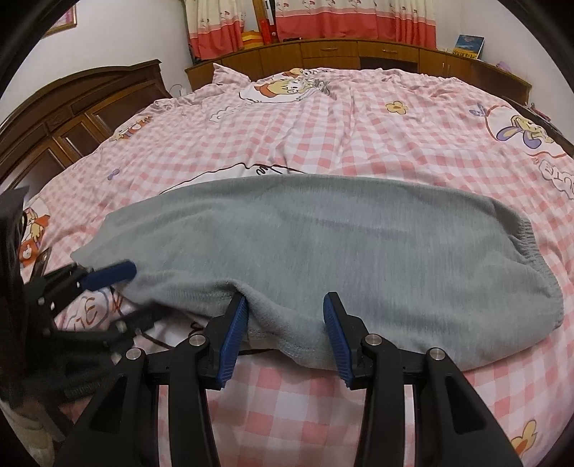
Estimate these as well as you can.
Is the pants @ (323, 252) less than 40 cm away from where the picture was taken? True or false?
True
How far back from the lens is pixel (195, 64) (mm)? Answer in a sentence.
The estimated depth of pixel (195, 64) from the camera is 1623 mm.
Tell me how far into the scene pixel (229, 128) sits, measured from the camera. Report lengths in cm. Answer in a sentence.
The distance between the lens and pixel (229, 128) is 40.9 cm.
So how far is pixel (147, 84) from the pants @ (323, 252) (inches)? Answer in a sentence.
Taking depth into account, pixel (147, 84) and the pants @ (323, 252) are 71.0 in apart.
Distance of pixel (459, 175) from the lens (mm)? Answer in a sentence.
Pixel (459, 175) has a depth from the camera of 226 mm.
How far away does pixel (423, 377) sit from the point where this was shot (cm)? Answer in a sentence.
Measured from the camera, pixel (423, 377) is 5.9 cm away.
